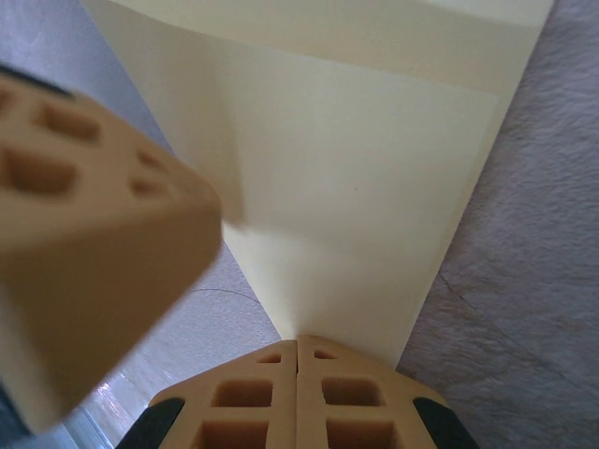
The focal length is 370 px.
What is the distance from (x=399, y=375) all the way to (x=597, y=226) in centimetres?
4.2

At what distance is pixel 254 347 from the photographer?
10.7 centimetres

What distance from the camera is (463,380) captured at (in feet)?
0.225

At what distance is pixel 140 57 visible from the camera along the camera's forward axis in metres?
0.099

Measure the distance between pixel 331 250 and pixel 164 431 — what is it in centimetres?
4.3

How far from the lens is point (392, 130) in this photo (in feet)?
0.201

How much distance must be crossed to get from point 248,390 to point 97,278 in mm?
40

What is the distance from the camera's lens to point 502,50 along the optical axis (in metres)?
0.050

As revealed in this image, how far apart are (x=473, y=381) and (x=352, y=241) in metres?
0.034

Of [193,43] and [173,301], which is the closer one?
[173,301]

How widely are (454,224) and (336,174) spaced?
23 mm

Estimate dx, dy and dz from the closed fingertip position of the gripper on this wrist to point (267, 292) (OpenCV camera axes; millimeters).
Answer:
(-8, -16, 0)

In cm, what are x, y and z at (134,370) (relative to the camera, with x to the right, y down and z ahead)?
(-7.8, 7.1, 17.4)

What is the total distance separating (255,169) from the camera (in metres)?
0.083

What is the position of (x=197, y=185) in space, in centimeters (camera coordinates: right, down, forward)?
(-1.8, -0.6, 6.5)

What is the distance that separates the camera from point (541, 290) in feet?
0.184

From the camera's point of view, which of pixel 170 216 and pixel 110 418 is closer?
pixel 170 216

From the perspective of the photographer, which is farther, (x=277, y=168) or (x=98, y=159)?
(x=277, y=168)

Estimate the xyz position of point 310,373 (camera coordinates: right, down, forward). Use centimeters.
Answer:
(0.3, 3.0, 7.2)

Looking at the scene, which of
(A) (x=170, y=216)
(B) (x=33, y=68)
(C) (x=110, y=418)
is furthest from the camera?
(C) (x=110, y=418)

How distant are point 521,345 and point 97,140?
0.261 feet

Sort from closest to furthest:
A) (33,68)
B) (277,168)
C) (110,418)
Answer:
(277,168)
(33,68)
(110,418)

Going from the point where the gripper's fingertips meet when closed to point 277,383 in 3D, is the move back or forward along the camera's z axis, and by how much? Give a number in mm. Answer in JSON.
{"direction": "back", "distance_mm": 25}

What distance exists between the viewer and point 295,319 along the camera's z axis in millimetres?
90

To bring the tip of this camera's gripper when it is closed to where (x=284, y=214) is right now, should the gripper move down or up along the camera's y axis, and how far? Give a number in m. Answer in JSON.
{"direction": "up", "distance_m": 0.036}

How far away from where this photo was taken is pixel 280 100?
7.3cm

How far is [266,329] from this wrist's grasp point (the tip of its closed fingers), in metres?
0.012
